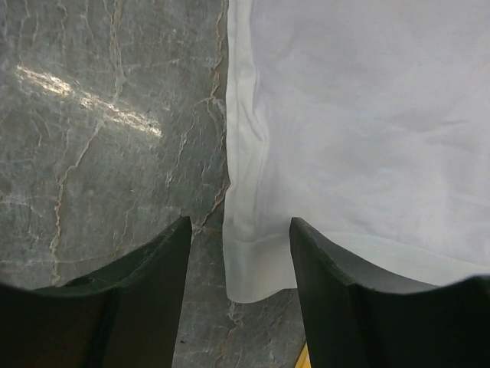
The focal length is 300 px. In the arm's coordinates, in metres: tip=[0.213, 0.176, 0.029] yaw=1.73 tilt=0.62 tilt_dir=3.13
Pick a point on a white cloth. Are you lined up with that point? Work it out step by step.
White cloth: pixel (357, 99)
Going straight down, the gripper lands at: (237, 218)
Offset right in the image ≈ 0.064 m
Offset up in the image ≈ 0.061 m
Image right, in the arm's axes = (cos(yaw), sin(yaw)) = (cos(1.73), sin(1.73)) = (-0.159, 0.987)
Image up, in the arm's axes = (-sin(yaw), cos(yaw)) = (-0.987, -0.159)
Move = offset right × image right + offset up × image up = 0.064 × (-0.159, 0.987) + 0.061 × (-0.987, -0.159) = (-0.070, 0.053) m
Target = tip + move = (0.213, 0.176) + (-0.070, 0.053) = (0.143, 0.229) m
Length of the move = √((-0.070)² + 0.053²) = 0.088 m
Lined up (within 0.02 m)? 0.088 ≥ 0.02, so no
